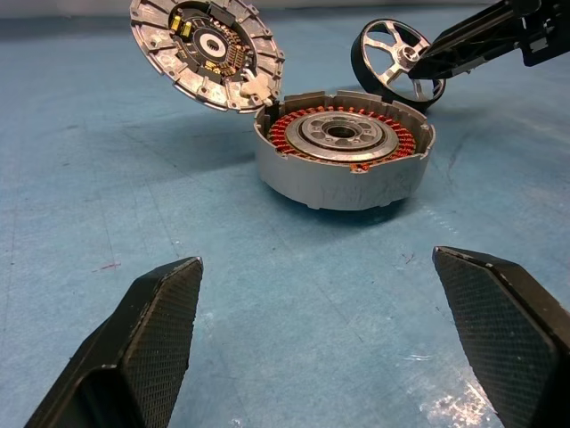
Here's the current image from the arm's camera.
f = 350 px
what is distance of the spot at pixel (192, 199) to the camera
In m, please. No need to be exact. Tell me briefly. The spot at pixel (192, 199) appears at a camera distance of 0.19 m.
From this vantage point, how far off is the spot at pixel (144, 299)? In m, please. No need to be exact. Tell me briefly. In this image, the depth of the spot at pixel (144, 299) is roughly 0.07 m.
Where along the depth axis is the spot at pixel (272, 356), counting from the camera? In m, please. No need to be exact. Tell me briefly. The estimated depth of the spot at pixel (272, 356) from the camera is 0.12 m.
